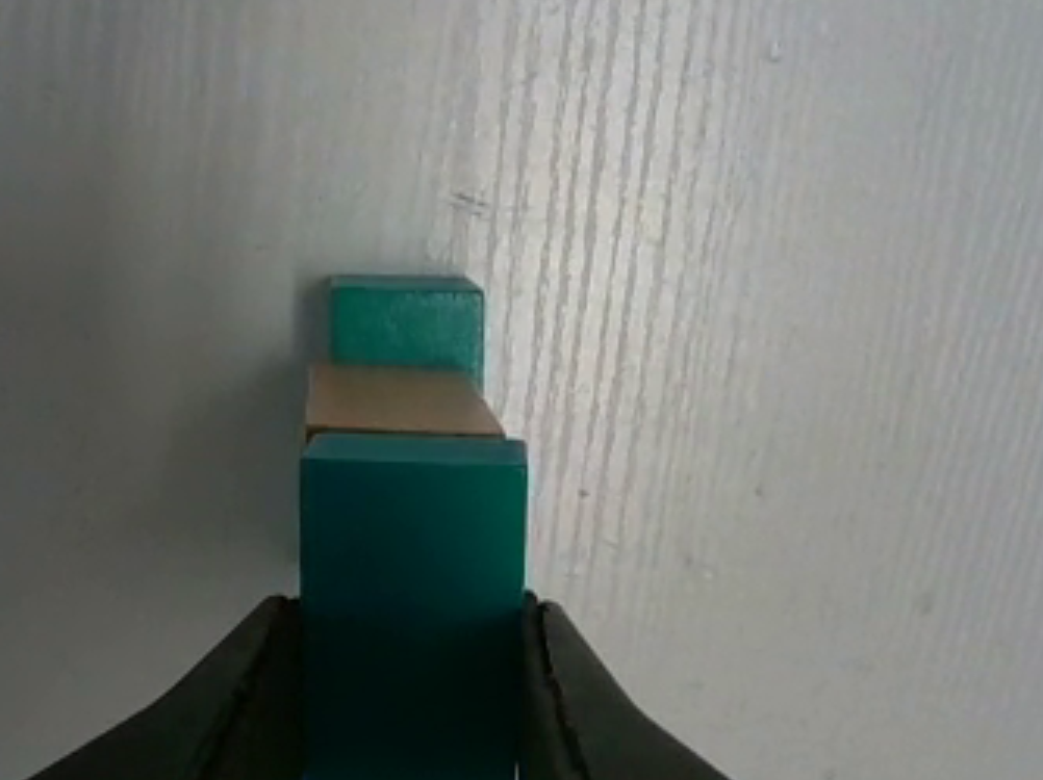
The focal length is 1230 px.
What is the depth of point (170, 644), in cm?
22.9
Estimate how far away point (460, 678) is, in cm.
13.9
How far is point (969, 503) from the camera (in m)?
0.241
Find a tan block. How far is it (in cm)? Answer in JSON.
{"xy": [398, 400], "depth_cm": 16.8}
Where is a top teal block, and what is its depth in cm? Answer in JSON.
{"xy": [404, 597], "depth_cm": 13.6}
